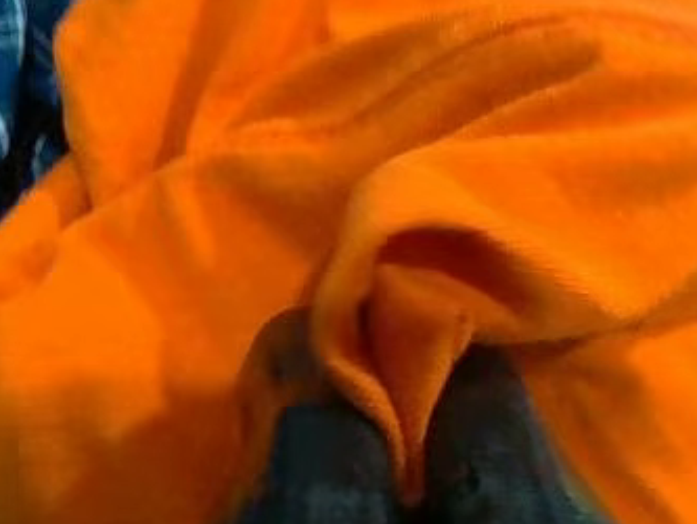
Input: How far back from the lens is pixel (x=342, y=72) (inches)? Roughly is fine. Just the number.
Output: 5
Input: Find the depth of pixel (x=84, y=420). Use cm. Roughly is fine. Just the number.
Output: 11
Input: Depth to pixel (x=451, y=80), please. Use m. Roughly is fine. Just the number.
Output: 0.10
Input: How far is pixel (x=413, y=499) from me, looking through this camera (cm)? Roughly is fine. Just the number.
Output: 7
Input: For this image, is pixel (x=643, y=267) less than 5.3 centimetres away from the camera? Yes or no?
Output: No
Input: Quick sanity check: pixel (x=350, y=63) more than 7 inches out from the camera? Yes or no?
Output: No
